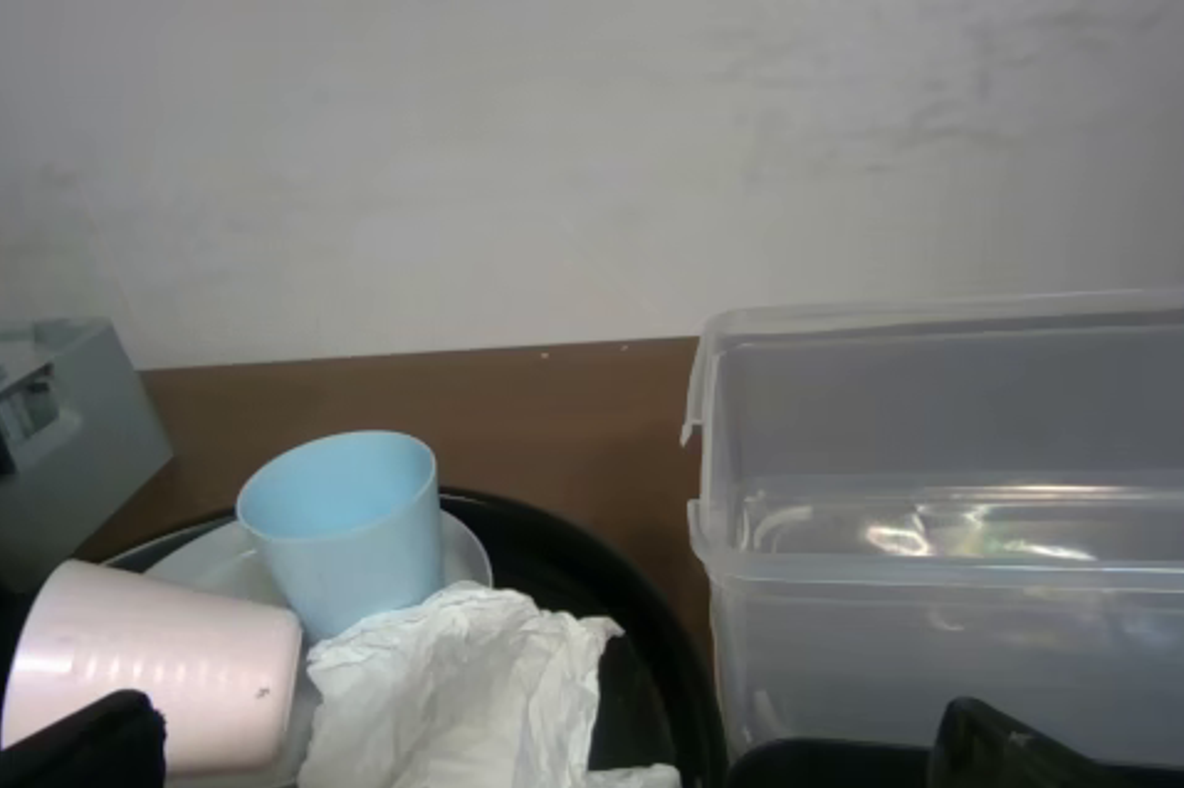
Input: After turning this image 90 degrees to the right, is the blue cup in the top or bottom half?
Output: Top.
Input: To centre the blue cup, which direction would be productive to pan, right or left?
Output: Left.
